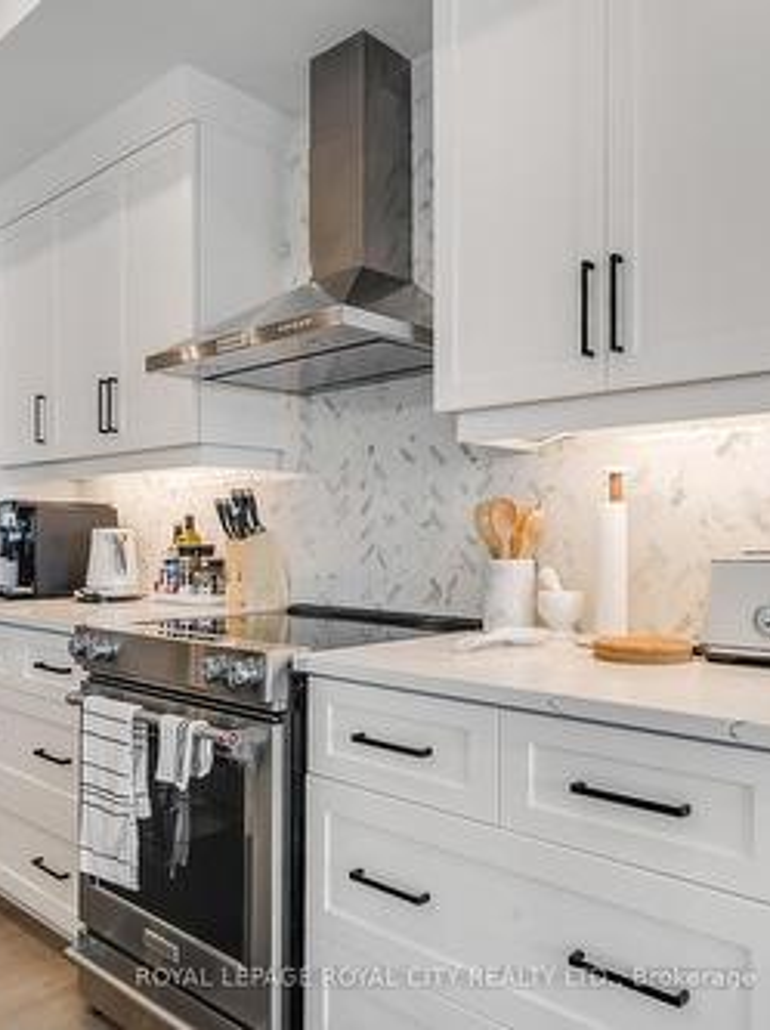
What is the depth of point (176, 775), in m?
1.75
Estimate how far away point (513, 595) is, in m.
1.85
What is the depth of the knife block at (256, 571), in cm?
258.0
